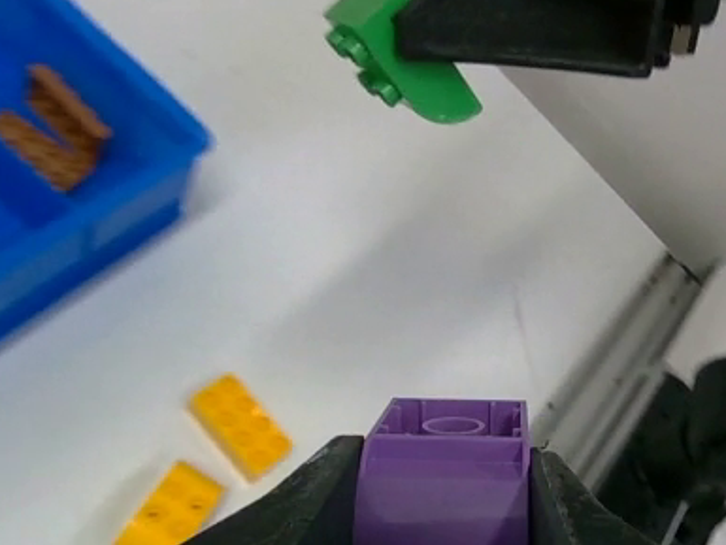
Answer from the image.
**The yellow brick near column 223, row 408 is not as close as the green lego near column 438, row 93 to which side edge of the photo, left or right?
A: left
B: right**
B

**In standard pixel coordinates, does the purple brick near column 442, row 493 have a smaller x-coordinate than the yellow brick near column 223, row 408?
A: no
B: yes**
A

